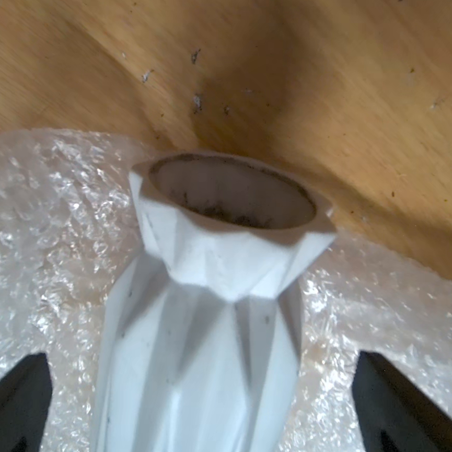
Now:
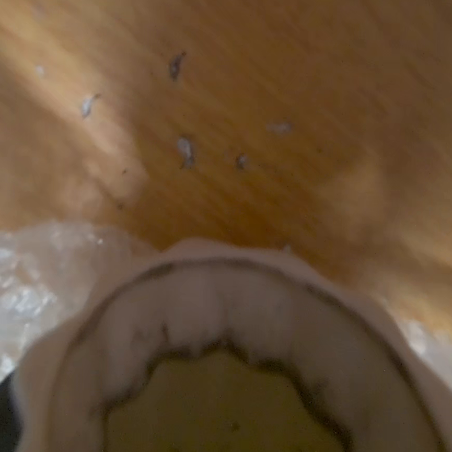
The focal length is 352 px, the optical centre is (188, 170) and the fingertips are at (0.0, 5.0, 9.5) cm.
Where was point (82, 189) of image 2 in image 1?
[137, 125]
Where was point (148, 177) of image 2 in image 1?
[175, 119]
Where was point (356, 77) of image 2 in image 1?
[284, 65]
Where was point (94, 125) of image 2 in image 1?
[149, 86]
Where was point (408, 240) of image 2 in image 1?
[318, 159]
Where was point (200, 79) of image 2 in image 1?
[207, 64]
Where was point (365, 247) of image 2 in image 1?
[294, 163]
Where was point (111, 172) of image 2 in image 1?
[155, 114]
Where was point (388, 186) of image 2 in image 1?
[304, 126]
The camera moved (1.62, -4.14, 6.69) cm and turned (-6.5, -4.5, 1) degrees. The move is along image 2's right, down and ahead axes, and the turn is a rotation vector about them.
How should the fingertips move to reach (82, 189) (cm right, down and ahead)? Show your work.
Same point in image 1: (137, 125)
Lens distortion: small
Without the rotation = (137, 125) rotated by (6.5, 4.5, -1) degrees = (163, 85)
Parallax in y = 85 - 189 = -104 px
Pixels from centre = 85 - 170 = -85 px
Depth = (focal length · move down - pixels from centre · move ahead) / parallax = (352 · (-4.14) - (-85) · 6.69) / (-104) = (-1457.28 - (-568.65)) / (-104) = -888.63 / (-104) = 8.5 cm
Right of the camera = (x - centre x) · depth / focal length = (82 - 188) · 8.5 / 352 = -2.6 cm
Down from the camera = (y - centre y) · depth / focal length = (189 - 170) · 8.5 / 352 = 0.5 cm
From the fingertips = (right, down, depth) - fingertips = (-2.6, 0.5, 8.5) - (0.0, 5.0, 9.5) = (-2.6, -4.5, -1.0) cm
Would the fingertips close on that exact spot? no
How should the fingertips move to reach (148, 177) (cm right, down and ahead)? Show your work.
Same point in image 1: (175, 119)
Lens distortion: small
Without the rotation = (175, 119) rotated by (6.5, 4.5, -1) degrees = (201, 77)
Parallax in y = 77 - 177 = -100 px
Pixels from centre = 77 - 170 = -93 px
Depth = (focal length · move down - pixels from centre · move ahead) / parallax = (352 · (-4.14) - (-93) · 6.69) / (-100) = (-1457.28 - (-622.17)) / (-100) = -835.11 / (-100) = 8.4 cm
Right of the camera = (x - centre x) · depth / focal length = (148 - 188) · 8.4 / 352 = -1.0 cm
Down from the camera = (y - centre y) · depth / focal length = (177 - 170) · 8.4 / 352 = 0.2 cm
From the fingertips = (right, down, depth) - fingertips = (-1.0, 0.2, 8.4) - (0.0, 5.0, 9.5) = (-1.0, -4.8, -1.1) cm
Would the fingertips close on that exact spot? no
